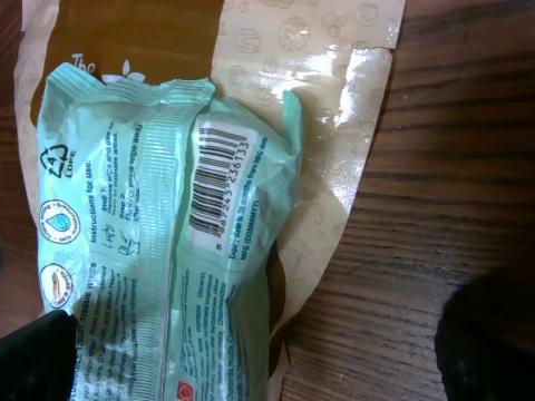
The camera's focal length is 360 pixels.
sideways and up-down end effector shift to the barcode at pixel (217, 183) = left 1.0 cm, up 4.0 cm
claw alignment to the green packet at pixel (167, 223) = left 2.3 cm, up 2.9 cm
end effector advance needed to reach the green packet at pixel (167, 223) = 0.6 cm
